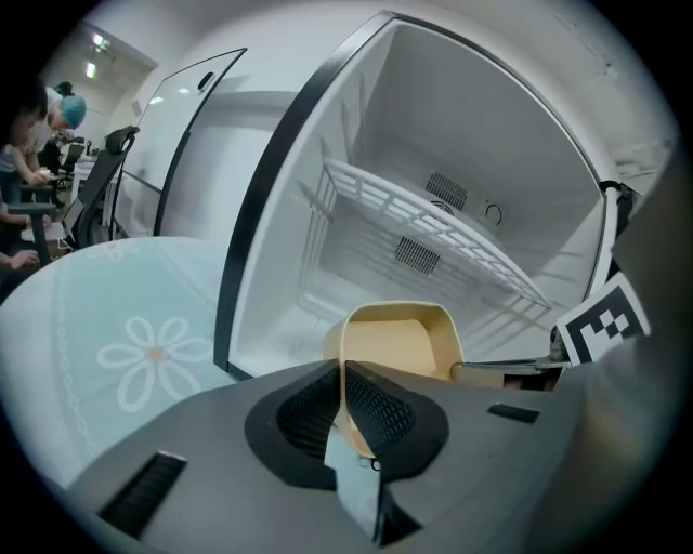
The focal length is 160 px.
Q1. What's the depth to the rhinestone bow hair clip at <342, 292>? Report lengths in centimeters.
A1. There isn't a rhinestone bow hair clip in this view.

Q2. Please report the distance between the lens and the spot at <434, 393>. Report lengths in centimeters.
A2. 6.0 centimetres

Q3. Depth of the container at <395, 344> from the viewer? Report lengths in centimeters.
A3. 15.7 centimetres

